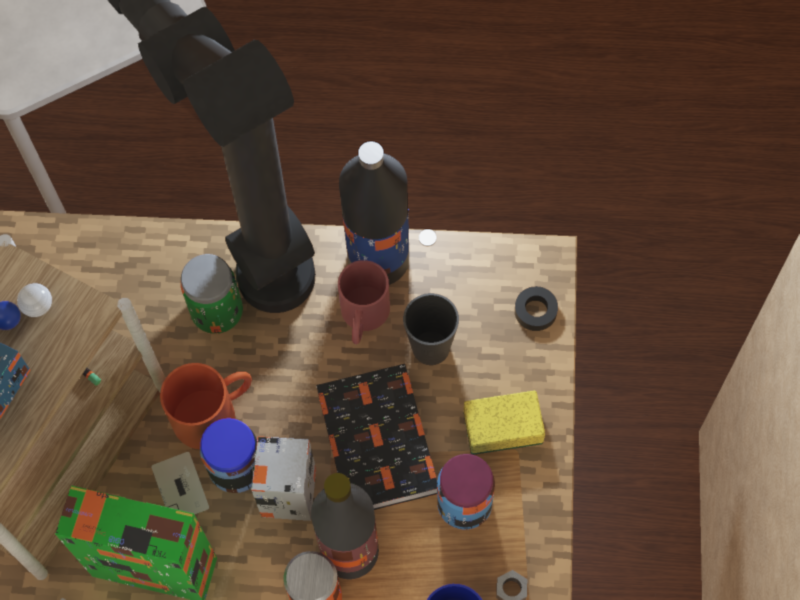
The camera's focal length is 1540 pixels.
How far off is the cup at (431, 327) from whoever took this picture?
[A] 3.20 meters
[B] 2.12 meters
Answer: [B] 2.12 meters
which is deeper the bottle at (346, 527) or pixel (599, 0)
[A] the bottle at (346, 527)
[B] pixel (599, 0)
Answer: [B] pixel (599, 0)
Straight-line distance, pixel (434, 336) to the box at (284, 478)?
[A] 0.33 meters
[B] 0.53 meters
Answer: [A] 0.33 meters
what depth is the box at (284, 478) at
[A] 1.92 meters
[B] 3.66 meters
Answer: [A] 1.92 meters
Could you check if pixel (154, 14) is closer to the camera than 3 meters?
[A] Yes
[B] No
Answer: [A] Yes
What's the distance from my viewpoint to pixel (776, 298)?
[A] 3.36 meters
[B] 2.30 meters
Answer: [B] 2.30 meters
